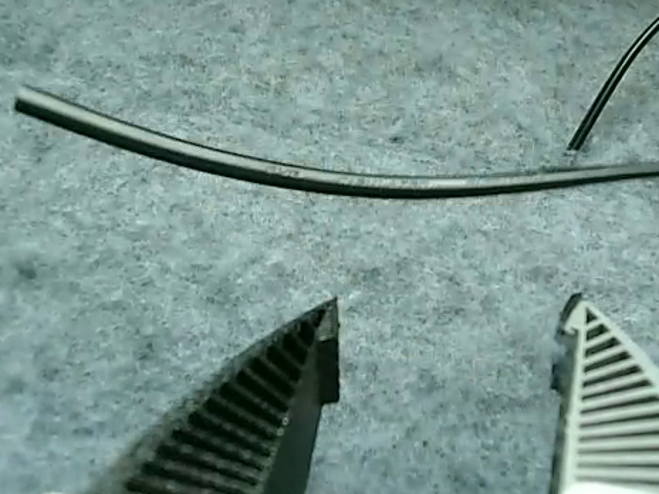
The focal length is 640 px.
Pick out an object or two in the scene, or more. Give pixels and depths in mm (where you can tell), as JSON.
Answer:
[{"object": "black cable", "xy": [351, 182]}, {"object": "carpet", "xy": [280, 3], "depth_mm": 215}]

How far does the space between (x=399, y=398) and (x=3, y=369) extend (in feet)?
0.32

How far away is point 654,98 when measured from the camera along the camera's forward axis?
214 millimetres

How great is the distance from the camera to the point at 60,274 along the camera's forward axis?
6.73 inches

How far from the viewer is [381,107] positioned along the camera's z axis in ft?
0.66

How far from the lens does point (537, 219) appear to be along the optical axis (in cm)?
19.0

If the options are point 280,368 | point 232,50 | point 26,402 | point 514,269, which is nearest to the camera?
point 280,368

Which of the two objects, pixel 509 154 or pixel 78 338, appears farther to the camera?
pixel 509 154

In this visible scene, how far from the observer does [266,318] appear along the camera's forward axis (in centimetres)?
17.1

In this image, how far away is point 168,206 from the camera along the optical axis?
0.18m

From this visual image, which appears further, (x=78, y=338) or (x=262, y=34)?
(x=262, y=34)

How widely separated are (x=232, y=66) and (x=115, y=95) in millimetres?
36

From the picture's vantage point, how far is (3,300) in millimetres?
167

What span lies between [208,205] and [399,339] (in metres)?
0.07

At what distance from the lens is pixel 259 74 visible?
0.664 ft

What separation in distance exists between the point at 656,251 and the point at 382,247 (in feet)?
0.28

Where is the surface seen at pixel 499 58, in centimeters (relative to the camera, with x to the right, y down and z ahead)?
(5.8, -6.5, 21.5)

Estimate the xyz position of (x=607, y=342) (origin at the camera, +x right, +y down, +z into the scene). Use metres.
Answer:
(0.049, 0.017, 0.110)
